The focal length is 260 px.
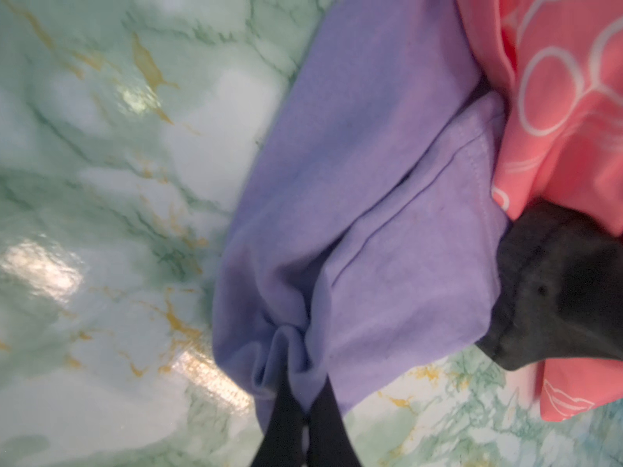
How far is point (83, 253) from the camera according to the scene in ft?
0.248

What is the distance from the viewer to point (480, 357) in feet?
0.625

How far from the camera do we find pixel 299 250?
3.62 inches

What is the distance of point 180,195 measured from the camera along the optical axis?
83mm

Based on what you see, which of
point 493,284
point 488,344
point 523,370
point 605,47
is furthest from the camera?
point 523,370

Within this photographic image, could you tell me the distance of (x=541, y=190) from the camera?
0.118m

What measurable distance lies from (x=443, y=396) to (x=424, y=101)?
0.175m

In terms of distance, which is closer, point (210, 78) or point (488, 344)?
point (210, 78)

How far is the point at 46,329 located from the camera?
0.252 ft

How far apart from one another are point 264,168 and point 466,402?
0.699 ft

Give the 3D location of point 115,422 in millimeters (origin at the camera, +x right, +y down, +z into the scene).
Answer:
(-69, 62, 93)

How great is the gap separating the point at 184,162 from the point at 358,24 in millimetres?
73

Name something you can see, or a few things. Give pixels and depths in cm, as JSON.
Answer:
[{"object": "lavender cloth", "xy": [379, 210], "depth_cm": 10.0}, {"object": "dark sleeve", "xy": [561, 291], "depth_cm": 12.7}]

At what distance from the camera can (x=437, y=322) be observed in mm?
128

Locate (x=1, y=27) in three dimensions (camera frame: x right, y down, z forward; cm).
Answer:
(-7.4, -4.5, 5.7)

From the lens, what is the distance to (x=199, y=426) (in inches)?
4.25

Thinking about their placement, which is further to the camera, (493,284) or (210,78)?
(493,284)

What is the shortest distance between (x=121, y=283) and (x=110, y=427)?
5.0 centimetres
